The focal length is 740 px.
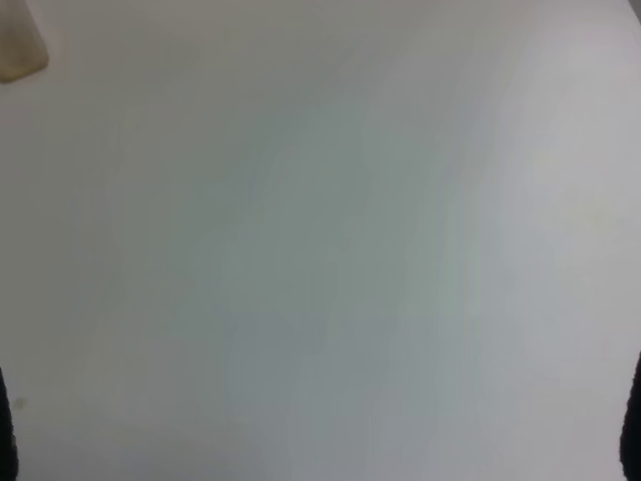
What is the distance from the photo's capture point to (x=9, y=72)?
554 mm

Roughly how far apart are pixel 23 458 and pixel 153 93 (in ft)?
0.932

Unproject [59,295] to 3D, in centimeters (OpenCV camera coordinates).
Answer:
(-15.7, 3.3, 44.3)

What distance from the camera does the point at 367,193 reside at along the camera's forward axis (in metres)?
0.499

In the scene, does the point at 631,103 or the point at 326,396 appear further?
the point at 631,103

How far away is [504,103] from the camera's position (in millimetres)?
557

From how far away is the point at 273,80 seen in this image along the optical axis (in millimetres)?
568

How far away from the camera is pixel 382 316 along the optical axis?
1.442ft

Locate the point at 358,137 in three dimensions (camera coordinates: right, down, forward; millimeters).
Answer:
(27, -74, 532)

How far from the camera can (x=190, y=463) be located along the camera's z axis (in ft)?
1.255

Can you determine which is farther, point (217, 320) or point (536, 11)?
point (536, 11)

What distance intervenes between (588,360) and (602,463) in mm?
60

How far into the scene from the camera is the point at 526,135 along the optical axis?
0.537m

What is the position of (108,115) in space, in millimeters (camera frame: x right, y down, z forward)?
(-155, -91, 540)

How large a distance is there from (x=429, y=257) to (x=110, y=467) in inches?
8.81

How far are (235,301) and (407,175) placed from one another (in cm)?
15.3

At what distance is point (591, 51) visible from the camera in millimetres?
597

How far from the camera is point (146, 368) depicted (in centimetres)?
41.5

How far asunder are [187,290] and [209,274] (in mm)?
17

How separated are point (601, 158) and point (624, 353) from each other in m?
0.156

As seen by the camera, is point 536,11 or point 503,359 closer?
point 503,359
